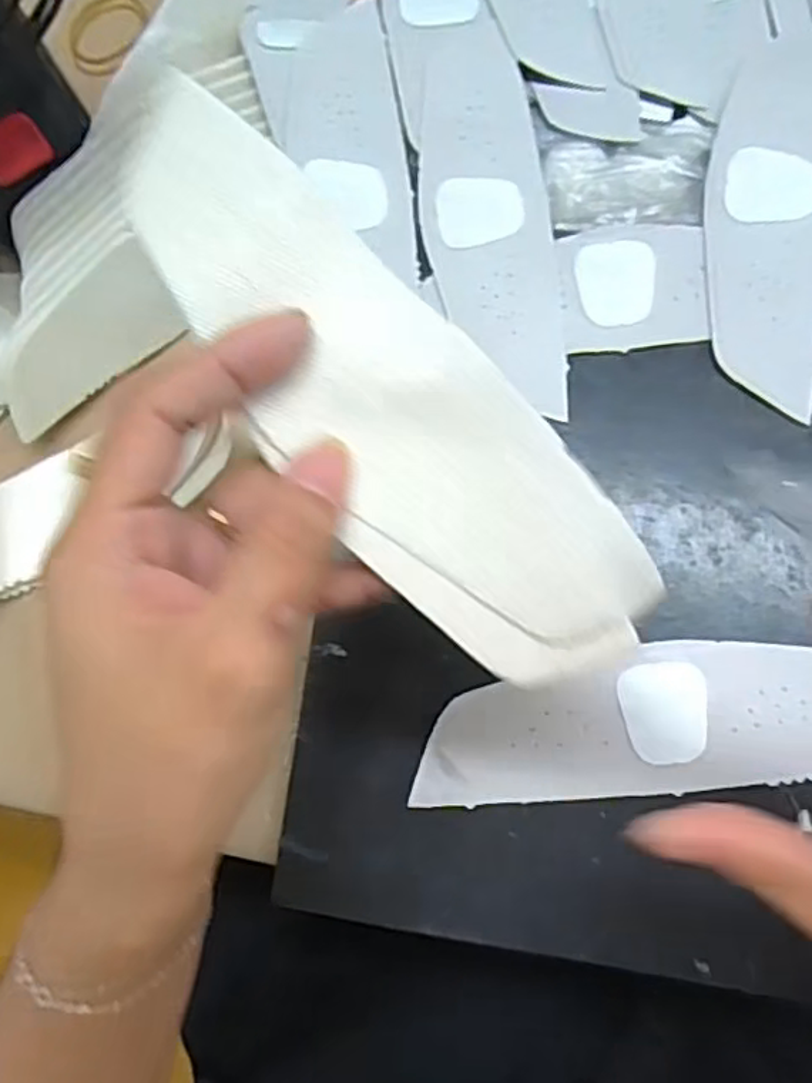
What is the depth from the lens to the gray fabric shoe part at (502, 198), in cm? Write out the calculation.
Opposite edges: (489, 22), (547, 418)
Physical span parallel to the image plane ≈ 18.1 cm
Span in pixels = √((547 - 489)² + (418 - 22)²) = 400 px
Focal length ≈ 810 px
Depth = focal length · physical span / span in pixels = 810 · 18.1 / 400 = 36.7 cm
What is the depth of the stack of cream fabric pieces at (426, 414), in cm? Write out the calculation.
Opposite edges: (129, 154), (627, 652)
Physical span parallel to the image plane ≈ 17.9 cm
Span in pixels = √((627 - 129)² + (652 - 154)²) = 704 px
Depth = focal length · physical span / span in pixels = 810 · 17.9 / 704 = 20.6 cm
